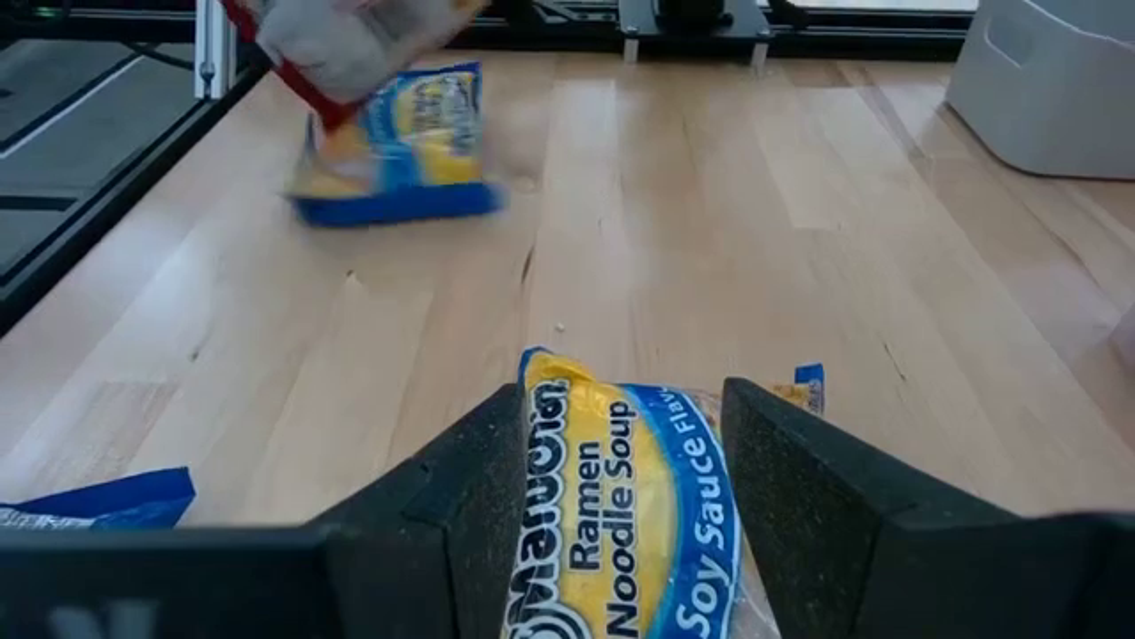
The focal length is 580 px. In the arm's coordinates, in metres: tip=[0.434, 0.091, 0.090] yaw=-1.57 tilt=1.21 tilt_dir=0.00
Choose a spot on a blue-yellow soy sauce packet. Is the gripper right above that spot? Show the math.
Blue-yellow soy sauce packet: at (610, 480)
Where the gripper would land: (606, 570)
Gap right in the image ≈ 0.003 m
Gap up in the image ≈ 0.026 m
Image right, in the arm's axes = (cos(yaw), sin(yaw)) = (cos(-1.57), sin(-1.57)) = (0.001, -1.000)
Image up, in the arm's axes = (-sin(yaw), cos(yaw)) = (1.000, 0.001)
Move = gap right × image right + gap up × image up = 0.003 × (0.001, -1.000) + 0.026 × (1.000, 0.001) = (0.026, -0.003) m
Goal = tip + move = (0.434, 0.091) + (0.026, -0.003) = (0.460, 0.088) m
Distance to move = √(0.026² + (-0.003)²) = 0.026 m
Lined up (within 0.02 m)? 0.026 ≥ 0.02, so no
